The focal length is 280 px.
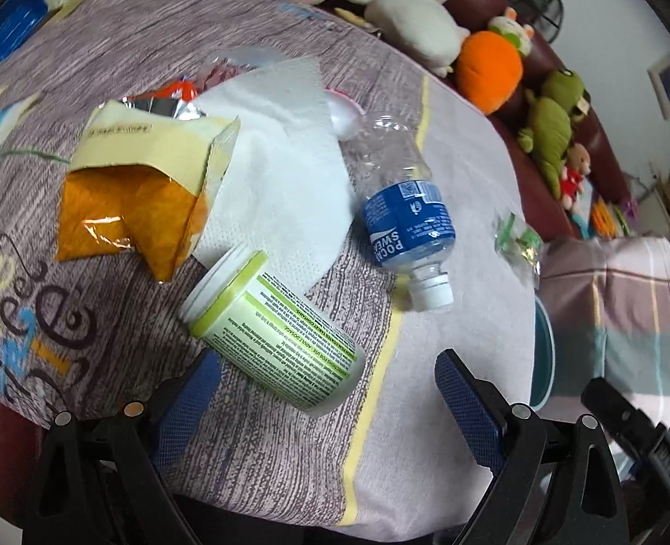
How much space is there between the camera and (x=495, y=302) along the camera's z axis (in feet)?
0.926

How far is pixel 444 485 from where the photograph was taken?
0.182 metres

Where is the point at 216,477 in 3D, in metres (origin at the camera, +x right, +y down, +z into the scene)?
(-0.063, 0.111, 0.112)

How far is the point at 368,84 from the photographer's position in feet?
1.042

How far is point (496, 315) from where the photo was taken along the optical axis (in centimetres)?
27.7

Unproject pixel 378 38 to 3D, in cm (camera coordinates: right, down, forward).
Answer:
(10.9, -55.4, 48.8)

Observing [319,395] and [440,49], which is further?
[440,49]

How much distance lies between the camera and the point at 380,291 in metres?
0.210

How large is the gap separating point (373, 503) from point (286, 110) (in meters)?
0.275

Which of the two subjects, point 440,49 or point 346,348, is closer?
point 346,348

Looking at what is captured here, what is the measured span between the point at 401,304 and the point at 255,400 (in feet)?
0.428

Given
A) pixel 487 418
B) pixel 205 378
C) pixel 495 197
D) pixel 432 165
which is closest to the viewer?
pixel 487 418

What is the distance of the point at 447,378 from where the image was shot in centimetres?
9.6

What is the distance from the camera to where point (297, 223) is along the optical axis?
0.167 metres

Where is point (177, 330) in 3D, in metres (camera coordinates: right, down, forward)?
(-0.087, 0.032, 0.135)

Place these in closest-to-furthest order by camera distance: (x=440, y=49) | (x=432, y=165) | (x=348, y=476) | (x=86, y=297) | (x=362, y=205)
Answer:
(x=86, y=297) → (x=348, y=476) → (x=362, y=205) → (x=432, y=165) → (x=440, y=49)

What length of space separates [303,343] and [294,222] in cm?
7.7

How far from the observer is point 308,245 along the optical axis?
0.169 metres

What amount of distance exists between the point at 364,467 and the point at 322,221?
0.172 m

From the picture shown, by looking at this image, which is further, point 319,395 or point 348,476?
point 348,476

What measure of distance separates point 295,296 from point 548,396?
576 millimetres

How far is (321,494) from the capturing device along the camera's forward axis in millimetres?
134

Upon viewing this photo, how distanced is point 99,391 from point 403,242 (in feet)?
0.683
